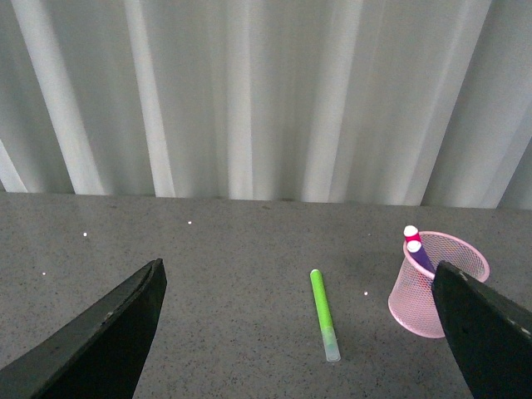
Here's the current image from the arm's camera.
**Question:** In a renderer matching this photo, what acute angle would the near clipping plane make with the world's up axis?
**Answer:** about 31 deg

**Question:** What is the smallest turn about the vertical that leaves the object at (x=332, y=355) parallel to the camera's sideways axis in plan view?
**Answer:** about 87 deg

